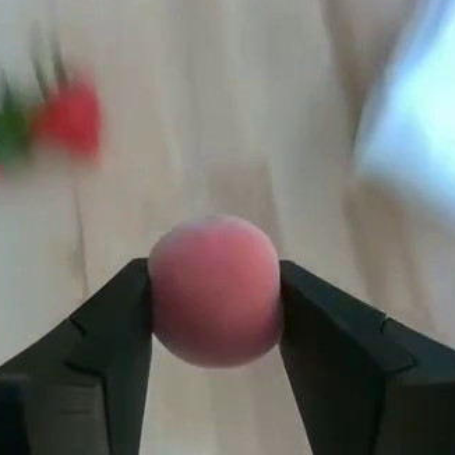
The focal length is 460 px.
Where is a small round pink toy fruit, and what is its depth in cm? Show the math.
Location: (214, 292)
Edges: (212, 218), (217, 366)
Apparent size = √((217 - 212)² + (366 - 218)²) = 148 px
Physical size ≈ 3.1 cm
Distance = focal length × physical size / apparent size = 460 × 3.1 / 148 = 9.6 cm
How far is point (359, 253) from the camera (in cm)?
19.9
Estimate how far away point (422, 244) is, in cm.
20.0
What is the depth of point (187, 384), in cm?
19.0
